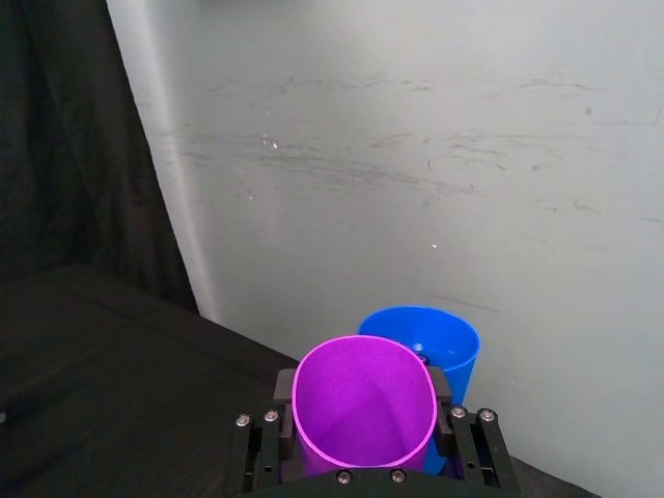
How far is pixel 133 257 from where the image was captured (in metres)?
0.928

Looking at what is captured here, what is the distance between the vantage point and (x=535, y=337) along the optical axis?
1.994 feet

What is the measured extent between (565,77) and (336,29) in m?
0.325

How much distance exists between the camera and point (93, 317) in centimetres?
58.1

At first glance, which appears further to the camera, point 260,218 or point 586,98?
point 260,218

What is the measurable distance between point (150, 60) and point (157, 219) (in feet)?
1.102

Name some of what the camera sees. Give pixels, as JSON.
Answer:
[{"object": "purple cup", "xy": [362, 410]}, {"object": "blue cup", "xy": [430, 348]}]

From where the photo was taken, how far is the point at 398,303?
2.405 ft

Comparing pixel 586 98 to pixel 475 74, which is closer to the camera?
pixel 586 98

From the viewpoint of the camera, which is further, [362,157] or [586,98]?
[362,157]

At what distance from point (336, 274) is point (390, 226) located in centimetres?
16.8

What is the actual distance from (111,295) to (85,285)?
0.071 metres

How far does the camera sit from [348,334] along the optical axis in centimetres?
84.7

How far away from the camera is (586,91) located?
1.516ft

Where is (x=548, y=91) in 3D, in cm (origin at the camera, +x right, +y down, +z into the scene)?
(25.9, -18.9, 48.4)

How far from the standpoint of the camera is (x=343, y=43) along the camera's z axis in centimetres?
61.0

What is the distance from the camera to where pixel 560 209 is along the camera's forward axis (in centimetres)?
52.2

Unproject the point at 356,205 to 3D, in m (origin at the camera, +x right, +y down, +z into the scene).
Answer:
(0.043, -0.076, 0.708)
